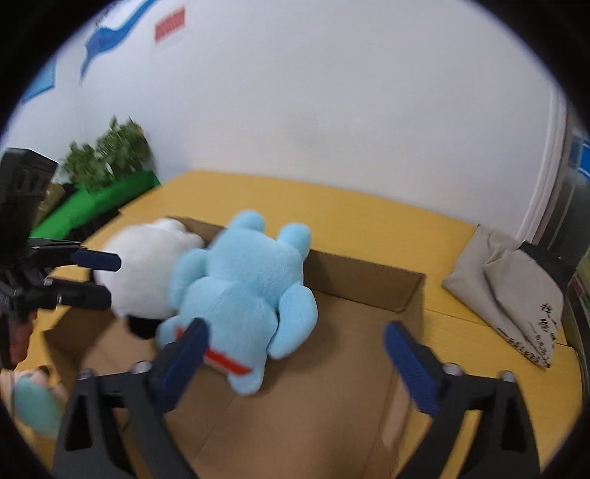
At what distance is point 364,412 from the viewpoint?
19.3cm

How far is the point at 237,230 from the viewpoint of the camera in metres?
0.25

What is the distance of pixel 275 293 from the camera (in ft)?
0.76

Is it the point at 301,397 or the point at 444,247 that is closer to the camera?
the point at 301,397

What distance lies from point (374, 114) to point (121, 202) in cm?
119.3

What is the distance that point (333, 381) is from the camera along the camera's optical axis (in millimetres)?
223

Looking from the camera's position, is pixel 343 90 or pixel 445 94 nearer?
pixel 445 94

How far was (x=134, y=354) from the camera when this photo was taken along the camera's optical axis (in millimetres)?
230

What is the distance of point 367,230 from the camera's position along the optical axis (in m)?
0.47

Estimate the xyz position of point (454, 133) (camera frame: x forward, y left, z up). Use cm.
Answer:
(48.0, -46.4, 34.9)

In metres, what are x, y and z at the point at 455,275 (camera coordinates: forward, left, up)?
(0.322, -0.275, -0.039)

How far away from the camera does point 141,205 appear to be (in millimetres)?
601

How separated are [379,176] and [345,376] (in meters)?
0.62

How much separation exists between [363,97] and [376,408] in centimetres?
72.5

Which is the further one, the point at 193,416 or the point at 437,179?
the point at 437,179

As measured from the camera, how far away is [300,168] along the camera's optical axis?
2.523 feet

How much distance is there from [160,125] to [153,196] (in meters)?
0.54

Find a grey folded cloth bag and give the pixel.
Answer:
(516,287)
